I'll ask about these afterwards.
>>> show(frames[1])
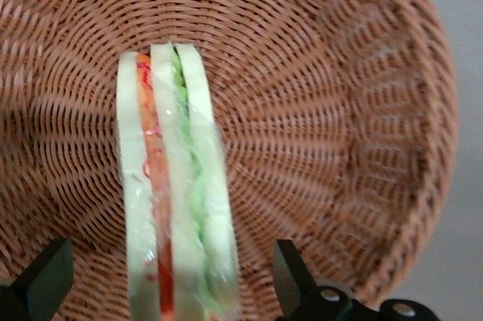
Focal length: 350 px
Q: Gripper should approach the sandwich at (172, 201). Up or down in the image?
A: Up
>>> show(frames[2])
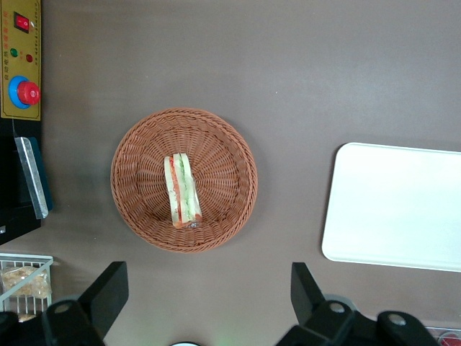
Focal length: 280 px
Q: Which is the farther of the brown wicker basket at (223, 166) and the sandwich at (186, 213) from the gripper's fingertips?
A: The brown wicker basket
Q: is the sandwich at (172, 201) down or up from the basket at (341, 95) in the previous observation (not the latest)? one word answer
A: Down
